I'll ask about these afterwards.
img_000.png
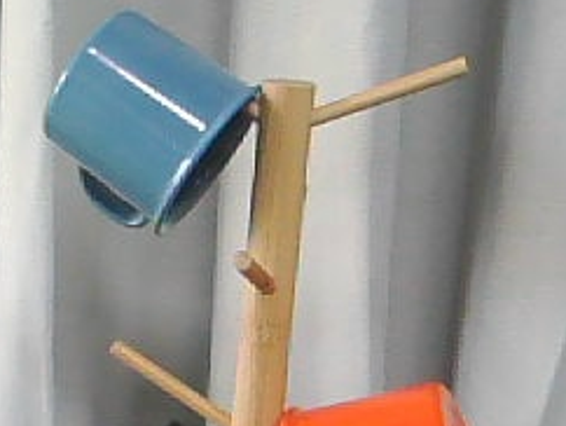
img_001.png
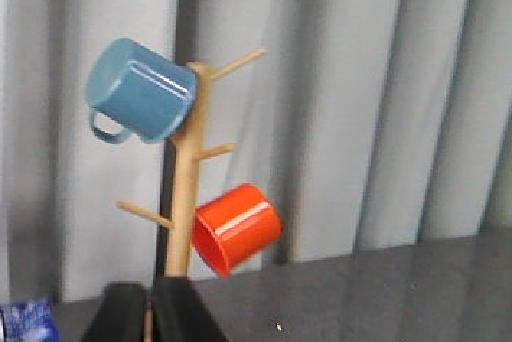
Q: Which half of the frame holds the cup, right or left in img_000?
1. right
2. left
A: 2
